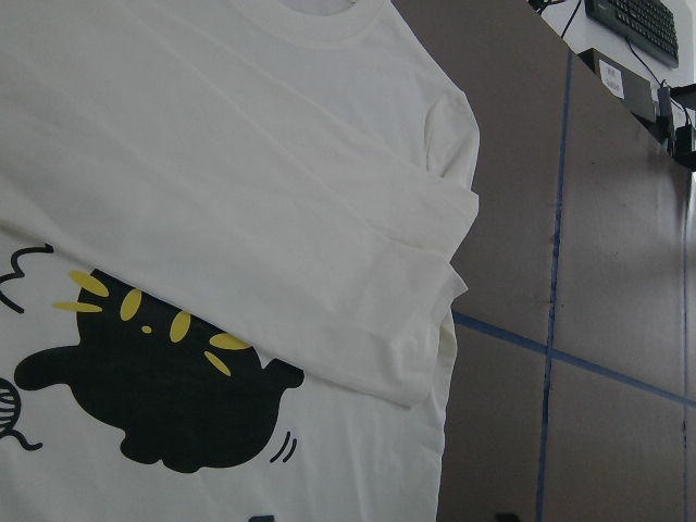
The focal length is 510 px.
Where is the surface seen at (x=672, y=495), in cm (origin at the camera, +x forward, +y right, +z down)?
(72.6, 46.9, 33.5)

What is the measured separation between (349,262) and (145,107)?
172 mm

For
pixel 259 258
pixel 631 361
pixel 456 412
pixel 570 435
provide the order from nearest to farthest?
pixel 259 258, pixel 456 412, pixel 570 435, pixel 631 361

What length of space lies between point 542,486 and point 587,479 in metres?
0.098

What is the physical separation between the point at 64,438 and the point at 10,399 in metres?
0.033

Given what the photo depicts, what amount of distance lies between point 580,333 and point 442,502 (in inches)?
11.44

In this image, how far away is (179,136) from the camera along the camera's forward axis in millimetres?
309

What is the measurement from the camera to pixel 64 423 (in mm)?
255

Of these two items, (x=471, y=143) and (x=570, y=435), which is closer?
(x=471, y=143)

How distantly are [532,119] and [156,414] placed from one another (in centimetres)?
50.6

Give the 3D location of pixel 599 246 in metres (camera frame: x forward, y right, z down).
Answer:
(0.658, 0.327, -0.023)

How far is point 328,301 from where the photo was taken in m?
0.365

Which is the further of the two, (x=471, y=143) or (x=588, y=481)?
(x=588, y=481)

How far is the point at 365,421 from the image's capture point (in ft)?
1.239

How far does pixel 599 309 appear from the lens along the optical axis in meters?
0.640

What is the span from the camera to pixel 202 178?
0.316 metres

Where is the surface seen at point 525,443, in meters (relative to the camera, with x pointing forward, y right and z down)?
(0.508, 0.178, 0.180)

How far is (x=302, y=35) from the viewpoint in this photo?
381 mm

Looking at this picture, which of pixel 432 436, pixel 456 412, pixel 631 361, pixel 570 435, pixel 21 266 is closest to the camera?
pixel 21 266

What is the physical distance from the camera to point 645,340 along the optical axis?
2.361 ft

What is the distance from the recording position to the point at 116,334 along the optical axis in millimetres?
276

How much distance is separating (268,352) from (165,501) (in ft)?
0.337

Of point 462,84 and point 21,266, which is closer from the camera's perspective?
point 21,266
